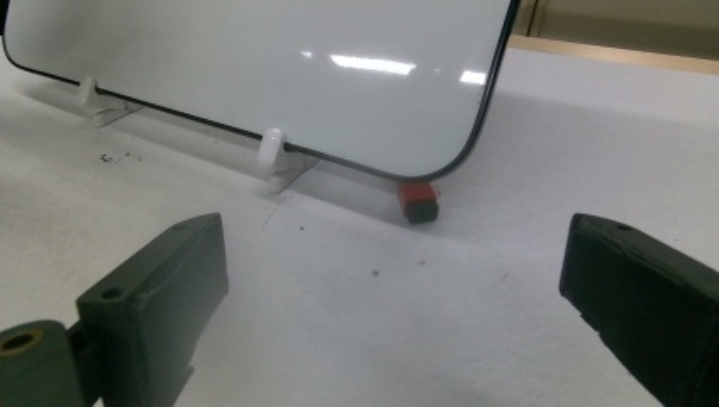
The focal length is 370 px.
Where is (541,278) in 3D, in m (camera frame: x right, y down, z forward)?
(0.080, 0.032, 0.159)

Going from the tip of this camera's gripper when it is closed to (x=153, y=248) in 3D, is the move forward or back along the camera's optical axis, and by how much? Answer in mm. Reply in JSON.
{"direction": "back", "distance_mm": 40}

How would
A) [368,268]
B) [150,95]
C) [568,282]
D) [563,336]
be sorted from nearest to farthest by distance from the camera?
[568,282] < [563,336] < [368,268] < [150,95]

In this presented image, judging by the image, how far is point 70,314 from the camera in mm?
152

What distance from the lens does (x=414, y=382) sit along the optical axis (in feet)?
0.421

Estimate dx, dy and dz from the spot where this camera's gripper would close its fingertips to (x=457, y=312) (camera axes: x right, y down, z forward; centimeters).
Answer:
(3.1, 3.5, 3.6)

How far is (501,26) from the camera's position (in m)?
0.151

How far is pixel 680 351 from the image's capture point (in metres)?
0.064

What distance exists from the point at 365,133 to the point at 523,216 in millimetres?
90

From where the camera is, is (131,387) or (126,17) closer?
(131,387)

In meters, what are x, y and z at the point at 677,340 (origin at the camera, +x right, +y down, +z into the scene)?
(0.056, 0.024, 0.064)

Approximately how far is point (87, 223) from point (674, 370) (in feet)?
0.777

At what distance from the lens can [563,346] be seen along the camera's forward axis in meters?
0.136

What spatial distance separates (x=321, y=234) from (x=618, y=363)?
129 millimetres

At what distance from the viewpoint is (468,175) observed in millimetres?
211

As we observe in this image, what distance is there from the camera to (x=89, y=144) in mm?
248

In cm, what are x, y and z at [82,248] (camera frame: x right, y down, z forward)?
(-13.5, 2.2, 17.9)

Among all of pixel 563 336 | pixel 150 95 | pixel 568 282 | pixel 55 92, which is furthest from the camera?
pixel 55 92

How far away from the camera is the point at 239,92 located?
8.03 inches

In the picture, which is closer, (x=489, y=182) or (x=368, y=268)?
(x=368, y=268)

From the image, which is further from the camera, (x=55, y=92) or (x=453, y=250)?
(x=55, y=92)

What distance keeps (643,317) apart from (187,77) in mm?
238

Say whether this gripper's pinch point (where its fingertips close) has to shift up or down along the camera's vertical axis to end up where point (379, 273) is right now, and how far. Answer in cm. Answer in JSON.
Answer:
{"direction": "down", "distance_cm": 2.2}

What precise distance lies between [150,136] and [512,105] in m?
0.257

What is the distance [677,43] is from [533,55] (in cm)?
110.5

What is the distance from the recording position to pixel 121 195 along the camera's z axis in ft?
0.679

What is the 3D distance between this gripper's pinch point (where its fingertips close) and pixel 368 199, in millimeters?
87
